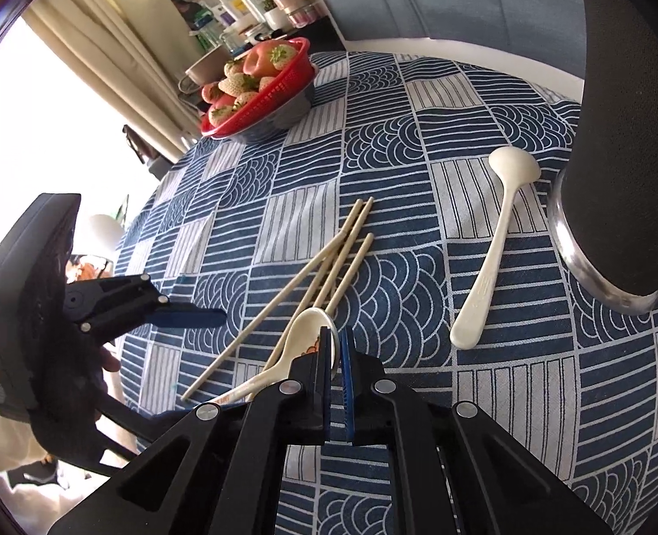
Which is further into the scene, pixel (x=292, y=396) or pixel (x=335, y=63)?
Pixel (x=335, y=63)

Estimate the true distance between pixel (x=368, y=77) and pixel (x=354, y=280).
29.2 centimetres

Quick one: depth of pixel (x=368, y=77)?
28.8 centimetres

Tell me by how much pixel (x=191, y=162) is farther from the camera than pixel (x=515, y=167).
25.8 centimetres

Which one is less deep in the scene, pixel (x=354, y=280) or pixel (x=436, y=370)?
Pixel (x=436, y=370)

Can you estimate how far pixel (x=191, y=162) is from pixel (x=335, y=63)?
30.0 centimetres

